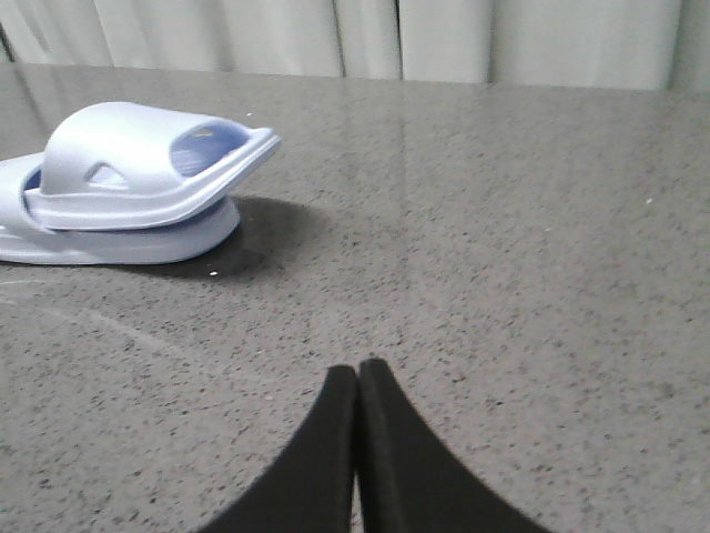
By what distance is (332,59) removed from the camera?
63.1 centimetres

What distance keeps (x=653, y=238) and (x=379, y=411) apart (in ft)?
0.975

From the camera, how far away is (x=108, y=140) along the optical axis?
308mm

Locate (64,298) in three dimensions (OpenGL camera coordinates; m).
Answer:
(-0.183, -0.027, -0.341)

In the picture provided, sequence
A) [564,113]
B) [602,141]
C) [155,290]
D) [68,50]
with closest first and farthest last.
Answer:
[155,290], [602,141], [564,113], [68,50]

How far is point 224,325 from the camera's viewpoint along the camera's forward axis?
30.4cm

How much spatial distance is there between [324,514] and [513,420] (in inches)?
7.48

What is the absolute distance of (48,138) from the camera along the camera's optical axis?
0.574 metres

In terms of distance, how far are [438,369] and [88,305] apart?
215 millimetres

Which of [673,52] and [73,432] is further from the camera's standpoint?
[673,52]

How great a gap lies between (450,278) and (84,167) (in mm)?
221

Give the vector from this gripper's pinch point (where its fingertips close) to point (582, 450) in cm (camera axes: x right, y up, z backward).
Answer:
(9.0, -4.7, -10.4)

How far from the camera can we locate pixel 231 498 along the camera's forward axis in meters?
0.218

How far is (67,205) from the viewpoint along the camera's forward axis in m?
0.334

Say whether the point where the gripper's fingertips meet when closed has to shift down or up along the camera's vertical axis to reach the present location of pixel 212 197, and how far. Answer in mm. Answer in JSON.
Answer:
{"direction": "up", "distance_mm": 63}

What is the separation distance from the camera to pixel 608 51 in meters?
0.507

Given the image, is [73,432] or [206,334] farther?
[206,334]

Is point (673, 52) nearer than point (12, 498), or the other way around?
point (12, 498)

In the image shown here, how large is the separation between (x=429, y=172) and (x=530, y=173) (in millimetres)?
75

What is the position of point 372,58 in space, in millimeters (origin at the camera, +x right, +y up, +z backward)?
(15, 219, -607)

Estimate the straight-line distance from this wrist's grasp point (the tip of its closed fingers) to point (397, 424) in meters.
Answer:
0.032

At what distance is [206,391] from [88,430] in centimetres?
5.5

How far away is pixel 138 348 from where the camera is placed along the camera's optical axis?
296 mm

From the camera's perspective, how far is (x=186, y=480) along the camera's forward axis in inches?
8.96

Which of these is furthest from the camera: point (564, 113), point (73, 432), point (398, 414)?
point (564, 113)

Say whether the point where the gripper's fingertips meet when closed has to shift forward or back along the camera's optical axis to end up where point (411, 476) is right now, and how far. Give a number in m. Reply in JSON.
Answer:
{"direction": "back", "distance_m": 0.045}

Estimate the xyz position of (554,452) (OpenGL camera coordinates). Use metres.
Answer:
(0.079, -0.080, -0.221)
